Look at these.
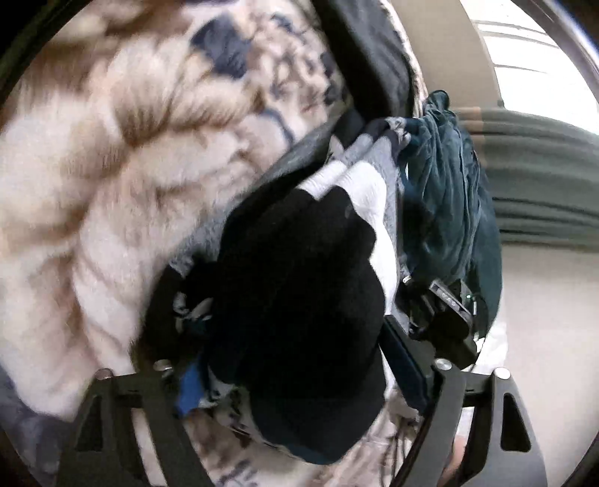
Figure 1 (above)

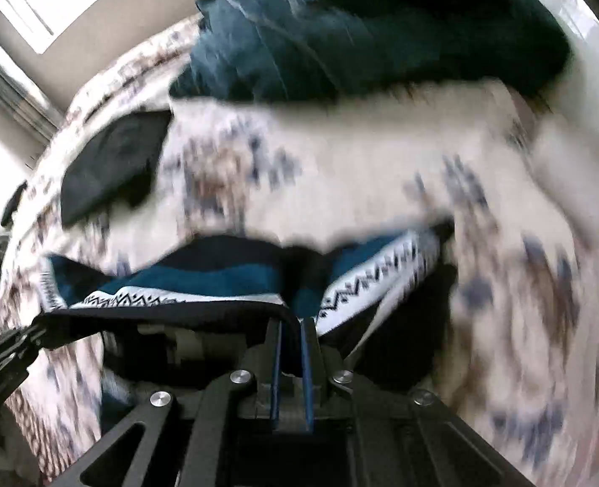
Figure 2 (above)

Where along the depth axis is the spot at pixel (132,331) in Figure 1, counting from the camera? 7.8 centimeters
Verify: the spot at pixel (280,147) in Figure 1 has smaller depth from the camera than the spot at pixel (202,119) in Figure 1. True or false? false
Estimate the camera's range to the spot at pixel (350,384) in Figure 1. 7.9 centimeters
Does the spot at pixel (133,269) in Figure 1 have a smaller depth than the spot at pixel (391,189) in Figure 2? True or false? true
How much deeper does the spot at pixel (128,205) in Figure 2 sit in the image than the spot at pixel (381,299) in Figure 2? 27.1 centimeters
